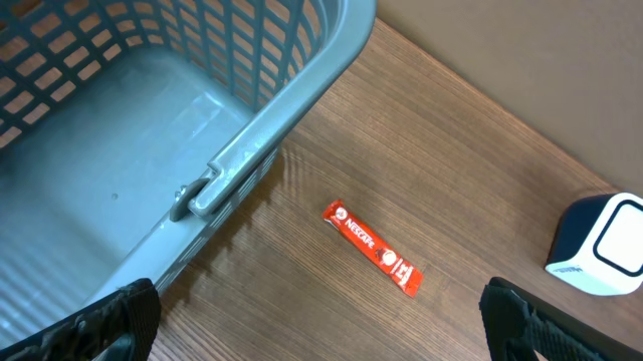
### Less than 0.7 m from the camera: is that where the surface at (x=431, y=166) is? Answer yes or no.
Yes.

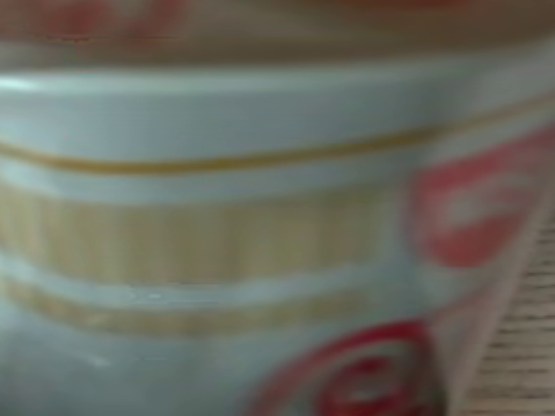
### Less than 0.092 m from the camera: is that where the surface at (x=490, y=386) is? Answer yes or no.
No.

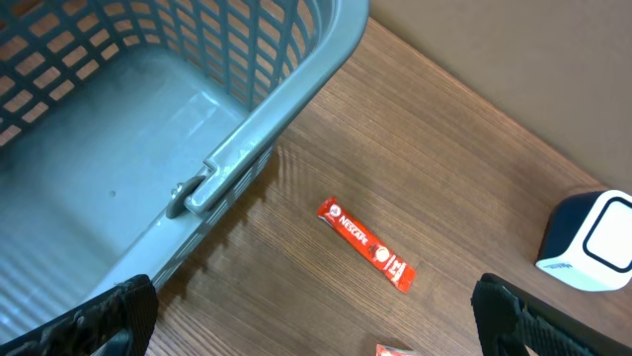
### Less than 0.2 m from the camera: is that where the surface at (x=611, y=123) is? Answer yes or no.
No.

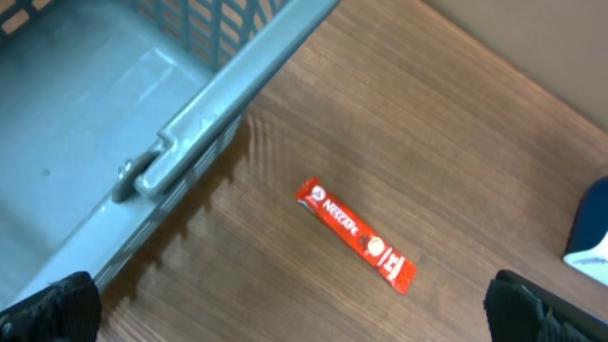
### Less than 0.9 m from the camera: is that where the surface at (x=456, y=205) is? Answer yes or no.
Yes.

